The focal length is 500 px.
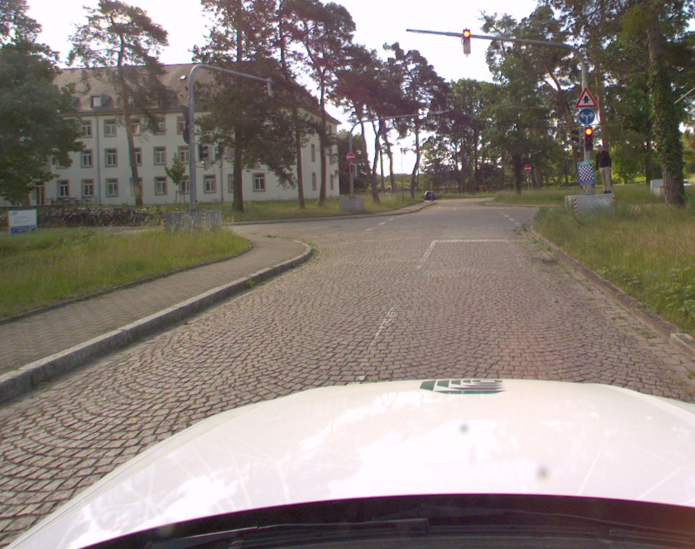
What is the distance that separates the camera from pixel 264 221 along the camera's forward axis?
3167 centimetres

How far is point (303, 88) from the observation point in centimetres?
3402

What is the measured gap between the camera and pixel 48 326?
7.02 metres

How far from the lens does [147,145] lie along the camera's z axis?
6394cm

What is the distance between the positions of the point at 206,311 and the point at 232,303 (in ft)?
1.35

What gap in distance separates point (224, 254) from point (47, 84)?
27.5 metres

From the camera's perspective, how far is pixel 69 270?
1071 centimetres

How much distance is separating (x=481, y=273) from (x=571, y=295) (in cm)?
195

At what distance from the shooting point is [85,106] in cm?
6631

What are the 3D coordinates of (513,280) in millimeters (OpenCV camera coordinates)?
(2761, 129, 8035)

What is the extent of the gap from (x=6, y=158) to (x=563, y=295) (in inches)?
1589

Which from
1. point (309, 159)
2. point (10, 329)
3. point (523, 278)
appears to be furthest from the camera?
point (309, 159)

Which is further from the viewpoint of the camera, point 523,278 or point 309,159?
point 309,159

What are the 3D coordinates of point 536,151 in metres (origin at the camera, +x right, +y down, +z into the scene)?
(18.09, -11.31, 44.61)

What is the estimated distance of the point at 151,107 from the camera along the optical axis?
5390 centimetres

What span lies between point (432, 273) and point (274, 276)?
3481mm

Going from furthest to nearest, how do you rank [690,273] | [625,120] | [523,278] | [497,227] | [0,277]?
[625,120] > [497,227] > [0,277] > [523,278] > [690,273]

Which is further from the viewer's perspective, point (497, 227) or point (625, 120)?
point (625, 120)

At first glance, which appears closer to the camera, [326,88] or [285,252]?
[285,252]

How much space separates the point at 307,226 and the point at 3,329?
18.8m

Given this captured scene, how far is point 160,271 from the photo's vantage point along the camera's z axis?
10.4 metres

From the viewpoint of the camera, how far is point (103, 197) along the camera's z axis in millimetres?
66133

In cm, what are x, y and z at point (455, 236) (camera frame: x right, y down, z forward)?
(346, -114, 1563)
